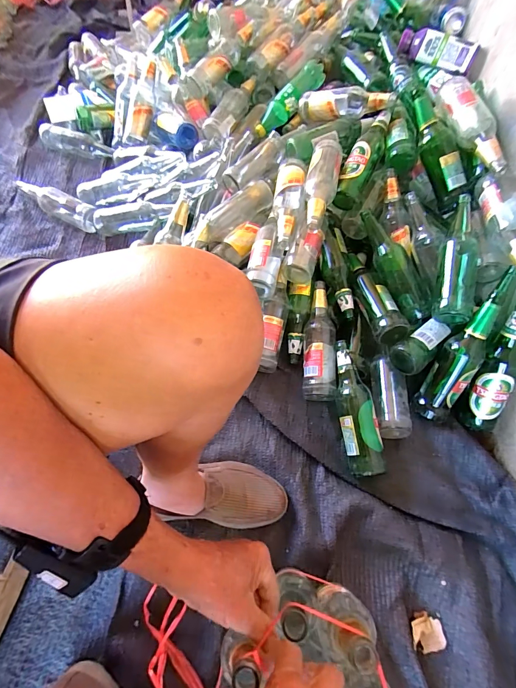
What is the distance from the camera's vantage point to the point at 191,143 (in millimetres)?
949

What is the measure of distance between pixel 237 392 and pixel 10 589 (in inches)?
20.95

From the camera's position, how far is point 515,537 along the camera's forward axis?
1.983ft

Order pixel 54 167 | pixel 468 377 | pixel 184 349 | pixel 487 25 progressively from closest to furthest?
1. pixel 184 349
2. pixel 468 377
3. pixel 487 25
4. pixel 54 167

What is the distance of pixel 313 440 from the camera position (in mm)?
679

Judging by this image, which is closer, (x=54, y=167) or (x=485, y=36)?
(x=485, y=36)

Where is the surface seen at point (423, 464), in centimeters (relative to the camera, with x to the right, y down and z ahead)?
(31.9, 23.3, 66.3)

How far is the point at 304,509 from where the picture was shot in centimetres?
60.1

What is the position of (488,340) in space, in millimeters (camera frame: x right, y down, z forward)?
(430, -6, 639)

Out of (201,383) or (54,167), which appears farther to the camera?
(54,167)

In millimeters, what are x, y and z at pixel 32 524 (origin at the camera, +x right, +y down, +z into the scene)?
(-162, 130, 247)

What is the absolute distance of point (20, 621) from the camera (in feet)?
1.72

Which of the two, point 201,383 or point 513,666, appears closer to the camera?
point 201,383

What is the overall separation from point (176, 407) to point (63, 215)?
898 mm

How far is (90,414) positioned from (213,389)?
9.1cm

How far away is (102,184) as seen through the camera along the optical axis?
925mm

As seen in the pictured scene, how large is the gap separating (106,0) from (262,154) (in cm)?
124.0

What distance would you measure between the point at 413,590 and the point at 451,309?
0.49 m

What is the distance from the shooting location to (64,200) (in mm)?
915

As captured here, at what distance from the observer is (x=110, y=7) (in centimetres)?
139.3

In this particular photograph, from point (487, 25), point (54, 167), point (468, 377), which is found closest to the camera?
point (468, 377)

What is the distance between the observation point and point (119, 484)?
0.28 m

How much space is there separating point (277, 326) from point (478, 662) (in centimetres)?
62.6
